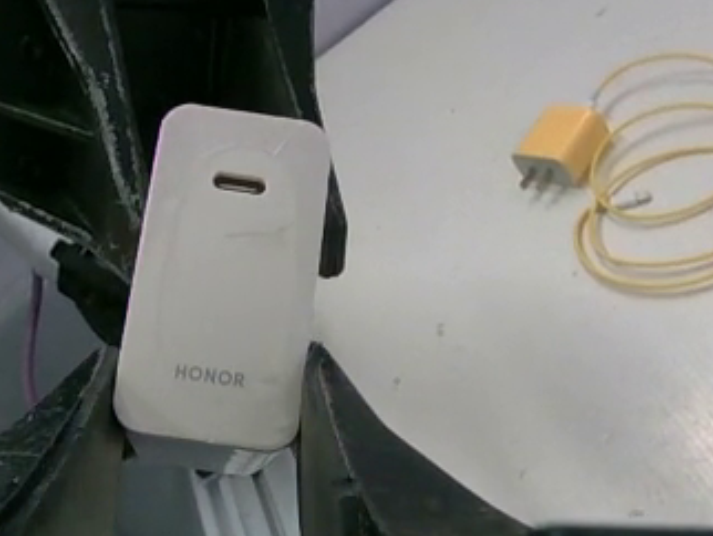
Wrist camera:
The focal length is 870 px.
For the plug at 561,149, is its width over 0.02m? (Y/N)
Y
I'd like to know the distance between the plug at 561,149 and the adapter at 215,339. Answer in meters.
0.445m
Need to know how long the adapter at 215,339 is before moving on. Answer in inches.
2.3in
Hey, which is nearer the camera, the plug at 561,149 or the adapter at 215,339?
the adapter
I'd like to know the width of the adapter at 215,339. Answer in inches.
1.1in
